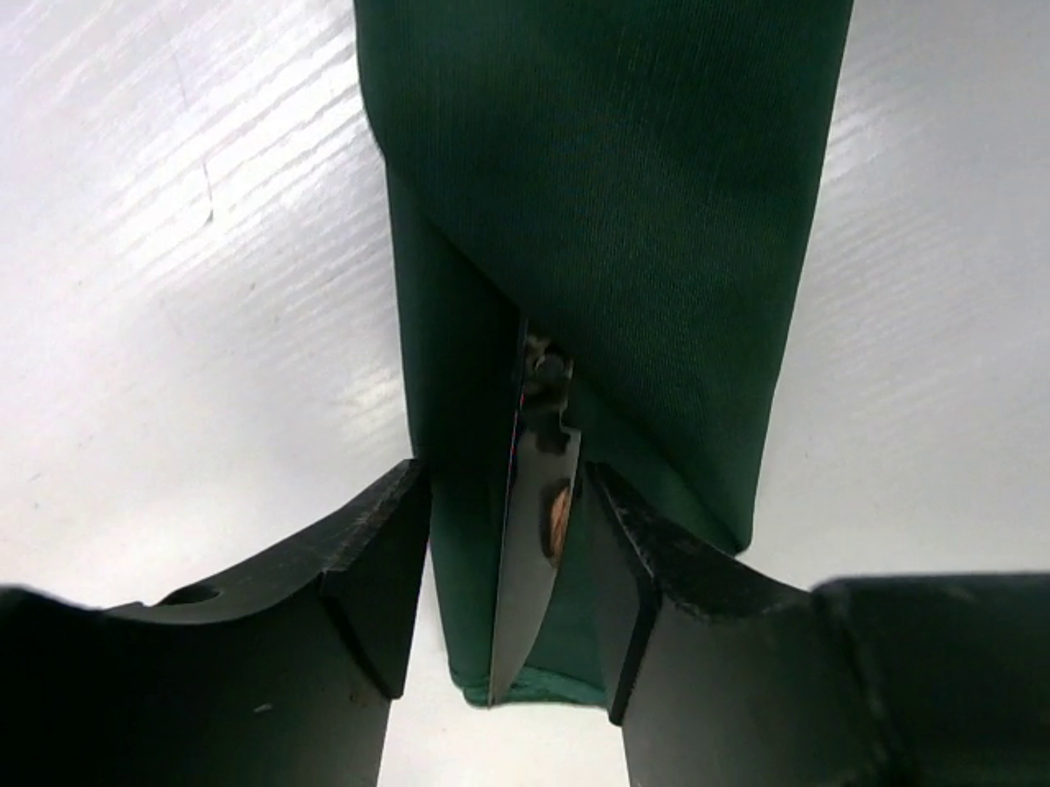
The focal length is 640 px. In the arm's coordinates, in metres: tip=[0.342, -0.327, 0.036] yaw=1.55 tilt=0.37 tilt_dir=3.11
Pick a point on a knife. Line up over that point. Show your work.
Knife: pixel (545, 446)
Spot straight below the gripper: (504, 464)
Gap right in the image ≈ 0.010 m
Gap up in the image ≈ 0.004 m
Image right, in the arm's axes = (cos(yaw), sin(yaw)) = (cos(1.55), sin(1.55)) = (0.021, 1.000)
Image up, in the arm's axes = (-sin(yaw), cos(yaw)) = (-1.000, 0.021)
Move = gap right * image right + gap up * image up = 0.010 * (0.021, 1.000) + 0.004 * (-1.000, 0.021) = (-0.004, 0.010) m
New position = tip + move = (0.342, -0.327) + (-0.004, 0.010) = (0.338, -0.317) m
Distance to move = sqrt((-0.004)^2 + 0.010^2) = 0.011 m
Lined up to begin with (within 0.02 m)? 0.011 < 0.02, so yes
